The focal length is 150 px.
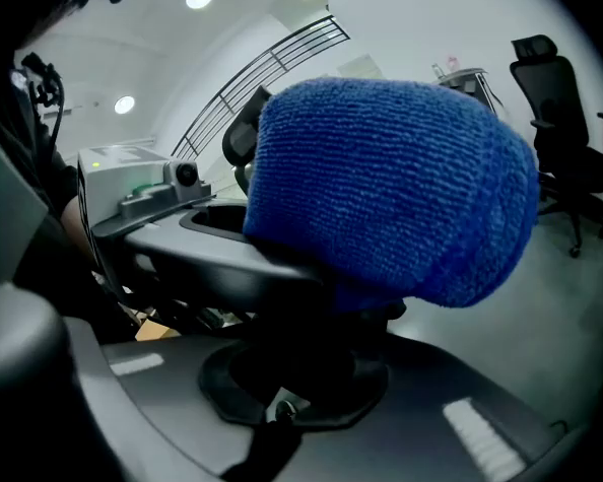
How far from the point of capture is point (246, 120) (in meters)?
0.46

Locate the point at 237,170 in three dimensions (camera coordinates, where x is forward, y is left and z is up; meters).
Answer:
(0.633, 0.295, 0.321)

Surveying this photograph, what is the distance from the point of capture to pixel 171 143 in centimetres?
318.7

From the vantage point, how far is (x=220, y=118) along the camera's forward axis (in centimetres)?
278.3

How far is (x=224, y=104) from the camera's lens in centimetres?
258.9

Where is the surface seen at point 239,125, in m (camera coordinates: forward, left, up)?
(0.484, 0.242, 0.450)

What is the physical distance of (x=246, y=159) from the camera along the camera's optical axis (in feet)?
1.89

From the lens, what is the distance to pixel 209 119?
2.80m

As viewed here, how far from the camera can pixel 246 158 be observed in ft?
1.87

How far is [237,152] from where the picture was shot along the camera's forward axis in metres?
0.55

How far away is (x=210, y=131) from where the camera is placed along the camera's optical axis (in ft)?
9.72
